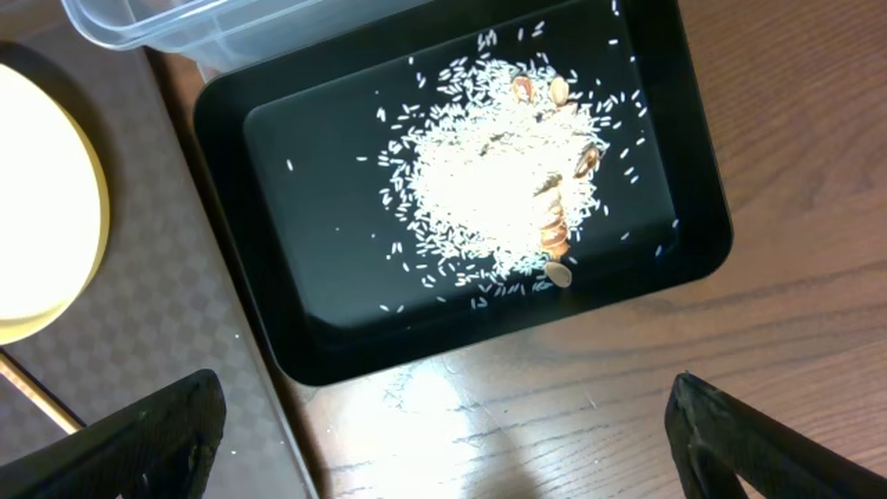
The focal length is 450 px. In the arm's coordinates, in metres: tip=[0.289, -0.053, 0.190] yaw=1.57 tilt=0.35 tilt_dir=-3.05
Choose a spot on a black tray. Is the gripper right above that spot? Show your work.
Black tray: at (284, 111)
Where the gripper would land: (450, 276)
Error right in the picture ≈ -0.108 m
Error up in the picture ≈ 0.106 m
Picture right, in the arm's axes = (cos(yaw), sin(yaw)) = (cos(1.57), sin(1.57)) = (0.001, 1.000)
Picture up, in the arm's axes = (-sin(yaw), cos(yaw)) = (-1.000, 0.001)
Move = error right × picture right + error up × picture up = -0.108 × (0.001, 1.000) + 0.106 × (-1.000, 0.001) = (-0.106, -0.108) m
New position = tip + move = (0.289, -0.053) + (-0.106, -0.108) = (0.183, -0.161) m
Length of the move = √((-0.106)² + (-0.108)²) = 0.151 m
Lined up (within 0.02 m)? 0.151 ≥ 0.02, so no
